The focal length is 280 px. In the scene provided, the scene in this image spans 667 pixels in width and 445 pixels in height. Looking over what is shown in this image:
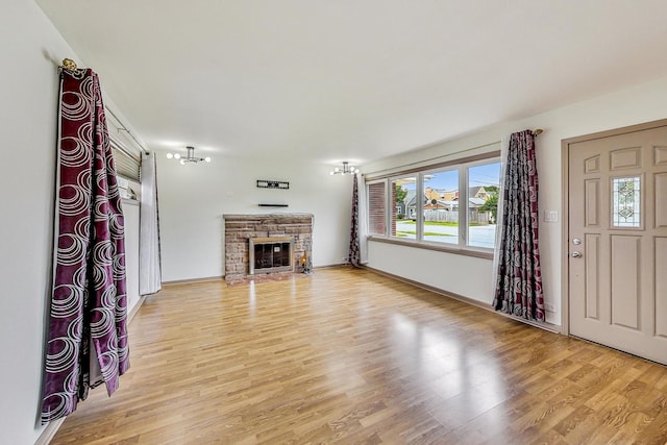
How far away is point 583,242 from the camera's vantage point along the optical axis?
2824mm

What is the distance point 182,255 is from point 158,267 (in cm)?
91

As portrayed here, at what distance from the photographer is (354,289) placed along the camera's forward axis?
15.7 ft

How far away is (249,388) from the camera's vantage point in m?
2.09

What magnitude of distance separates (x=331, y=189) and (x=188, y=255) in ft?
11.1

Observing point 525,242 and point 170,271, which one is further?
point 170,271

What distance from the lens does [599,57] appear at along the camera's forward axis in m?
2.00

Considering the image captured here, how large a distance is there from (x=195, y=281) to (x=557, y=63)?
5839mm

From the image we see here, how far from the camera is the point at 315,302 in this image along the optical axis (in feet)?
13.3

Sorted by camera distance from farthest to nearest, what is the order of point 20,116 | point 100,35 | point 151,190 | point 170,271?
point 170,271 > point 151,190 > point 100,35 > point 20,116

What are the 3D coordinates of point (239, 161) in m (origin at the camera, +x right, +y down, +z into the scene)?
(-1.92, -1.25, 5.61)

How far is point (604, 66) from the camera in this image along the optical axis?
83.4 inches

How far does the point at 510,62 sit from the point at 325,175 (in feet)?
15.5

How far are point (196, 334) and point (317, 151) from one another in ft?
11.2

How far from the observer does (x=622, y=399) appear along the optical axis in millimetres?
1945

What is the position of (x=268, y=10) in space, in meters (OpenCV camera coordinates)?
(-0.36, -1.18, 1.54)

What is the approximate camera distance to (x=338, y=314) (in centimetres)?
360

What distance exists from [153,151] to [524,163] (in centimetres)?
534

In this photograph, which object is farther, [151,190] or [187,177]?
[187,177]

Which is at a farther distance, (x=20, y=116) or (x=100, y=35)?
(x=100, y=35)

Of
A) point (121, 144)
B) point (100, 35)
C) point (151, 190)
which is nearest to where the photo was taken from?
point (100, 35)

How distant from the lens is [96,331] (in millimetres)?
1666

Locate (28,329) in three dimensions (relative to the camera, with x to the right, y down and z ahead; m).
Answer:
(-1.54, 0.54, 1.39)
